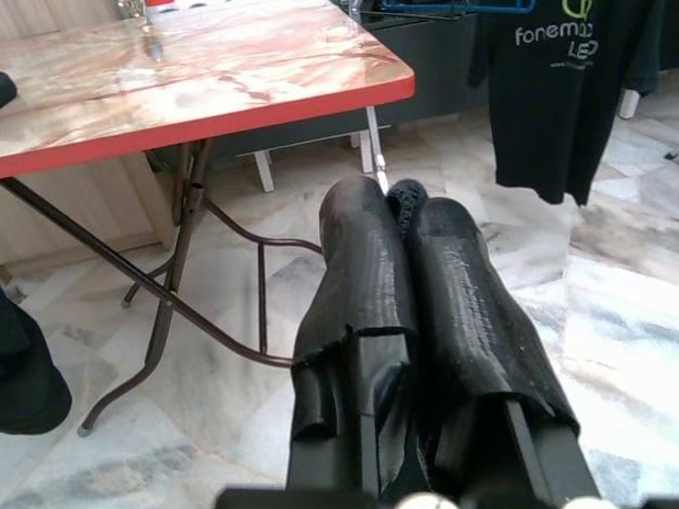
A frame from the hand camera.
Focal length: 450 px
The distance from the camera to the surface at (292, 459) is 6.9 centimeters.
Ranking the surface at (566, 309) and the surface at (52, 140) by depth, the farther comes out as the surface at (566, 309).
Measured from the camera, the surface at (583, 65) is 100.1 centimeters away.
Between the surface at (52, 468) and the surface at (224, 85), the lens is nearest to the surface at (224, 85).
The camera is separated from the surface at (0, 486) by 90.9 centimeters.
